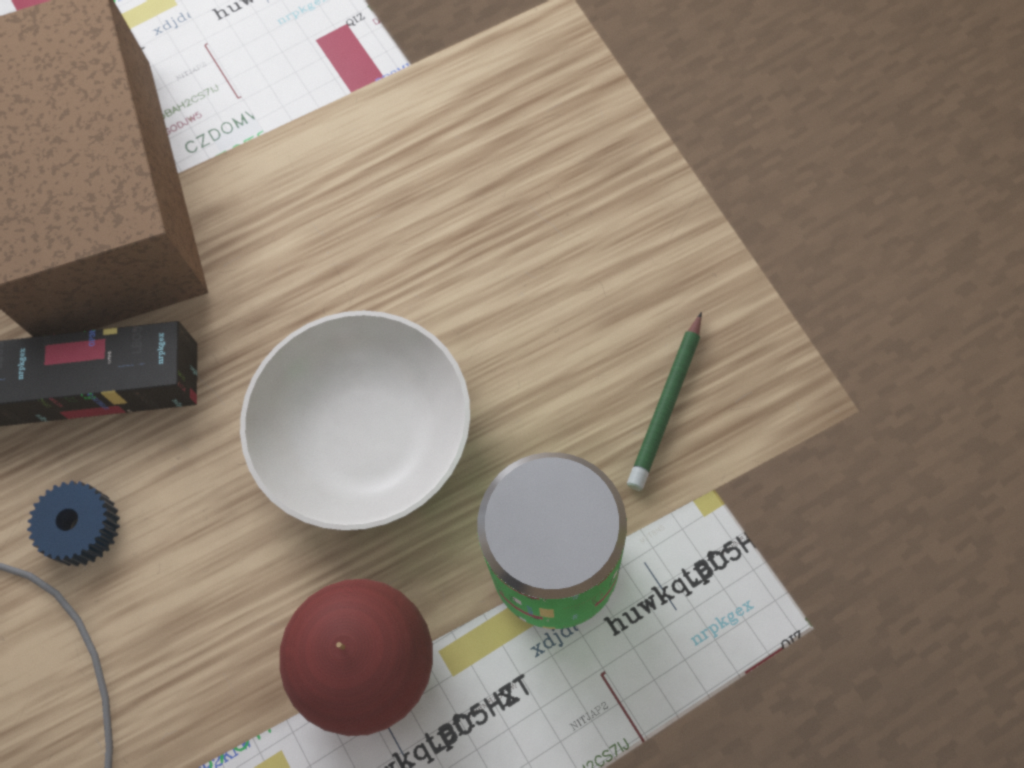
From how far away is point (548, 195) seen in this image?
722 millimetres

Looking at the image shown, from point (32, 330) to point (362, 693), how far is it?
324 mm

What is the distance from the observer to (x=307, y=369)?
2.202 ft

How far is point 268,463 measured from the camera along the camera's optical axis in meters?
0.644

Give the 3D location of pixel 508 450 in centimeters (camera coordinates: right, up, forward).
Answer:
(-0.2, -4.1, 66.1)

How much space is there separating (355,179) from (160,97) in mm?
160

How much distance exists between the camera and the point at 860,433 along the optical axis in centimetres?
138.9

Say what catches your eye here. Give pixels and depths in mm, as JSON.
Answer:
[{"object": "bowl", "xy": [355, 420], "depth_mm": 669}, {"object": "can", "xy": [553, 538], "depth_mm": 529}]

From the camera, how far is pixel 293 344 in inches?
26.00

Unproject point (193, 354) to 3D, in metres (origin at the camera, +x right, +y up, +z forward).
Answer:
(-0.201, 0.019, 0.685)

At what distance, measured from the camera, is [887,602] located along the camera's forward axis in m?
1.313

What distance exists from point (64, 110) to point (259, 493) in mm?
265

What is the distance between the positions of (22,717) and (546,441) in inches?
13.43

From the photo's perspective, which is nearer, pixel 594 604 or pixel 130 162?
pixel 594 604

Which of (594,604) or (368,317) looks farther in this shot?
(368,317)

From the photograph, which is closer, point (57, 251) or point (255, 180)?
point (57, 251)

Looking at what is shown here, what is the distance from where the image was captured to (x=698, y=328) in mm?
675

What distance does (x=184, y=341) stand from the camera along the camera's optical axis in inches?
26.37
